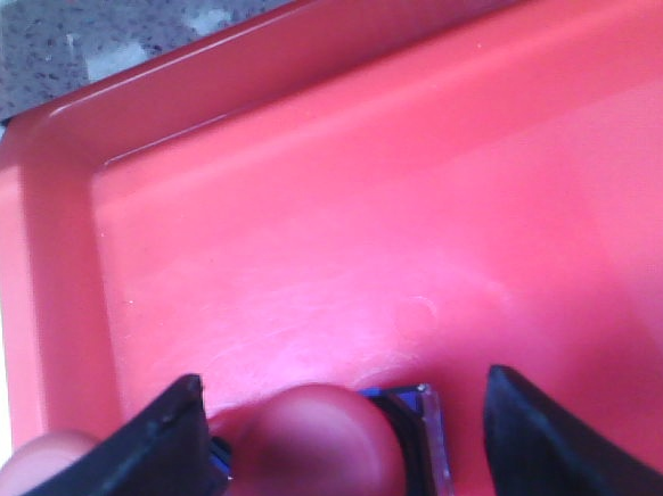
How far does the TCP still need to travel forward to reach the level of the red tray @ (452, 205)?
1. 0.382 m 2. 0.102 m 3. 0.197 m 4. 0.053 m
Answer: 2
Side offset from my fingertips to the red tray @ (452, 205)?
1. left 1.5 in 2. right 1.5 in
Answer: 2
